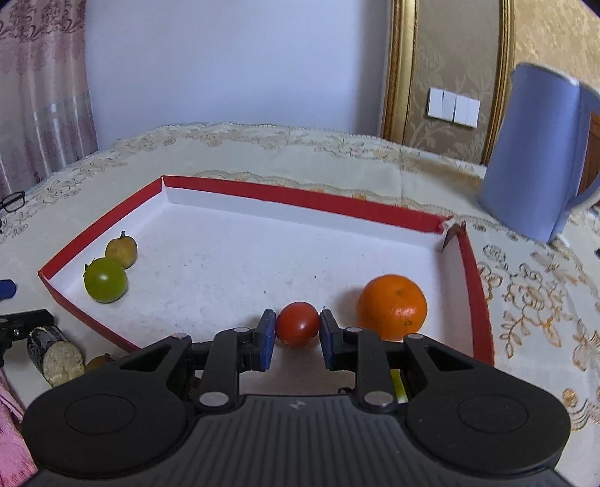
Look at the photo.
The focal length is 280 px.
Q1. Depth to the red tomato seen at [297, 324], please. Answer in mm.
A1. 136 millimetres

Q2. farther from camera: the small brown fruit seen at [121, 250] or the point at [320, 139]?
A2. the point at [320, 139]

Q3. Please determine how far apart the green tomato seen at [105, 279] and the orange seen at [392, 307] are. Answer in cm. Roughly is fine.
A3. 20 centimetres

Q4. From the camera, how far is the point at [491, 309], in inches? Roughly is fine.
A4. 7 inches

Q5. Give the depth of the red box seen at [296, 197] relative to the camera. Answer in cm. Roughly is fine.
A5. 26 centimetres

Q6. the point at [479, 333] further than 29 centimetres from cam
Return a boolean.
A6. false

